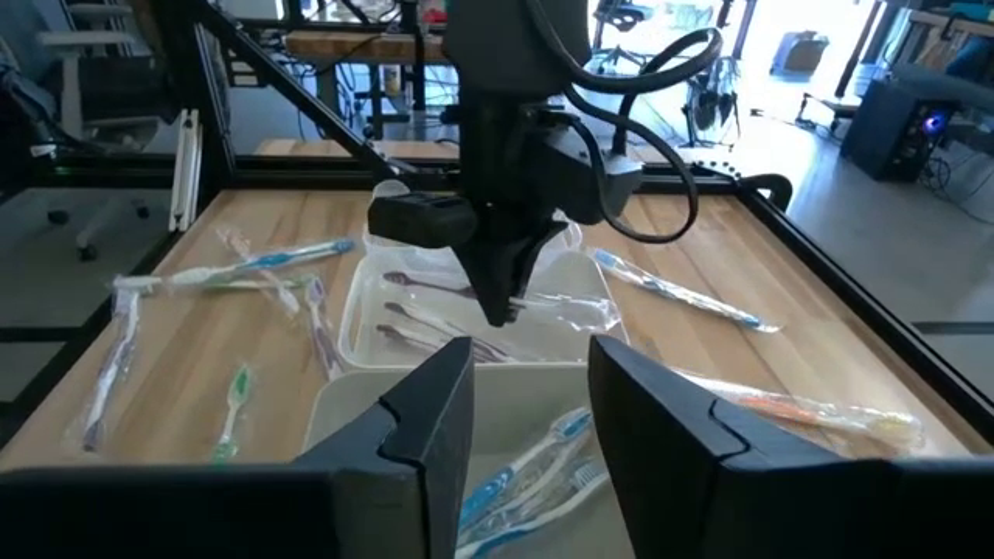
**How far should the fingers shift up or down, in the wrist frame, to be in line with the blue toothbrush seen at x=521, y=466? No need to be exact.**
Around 15 cm down, I think.

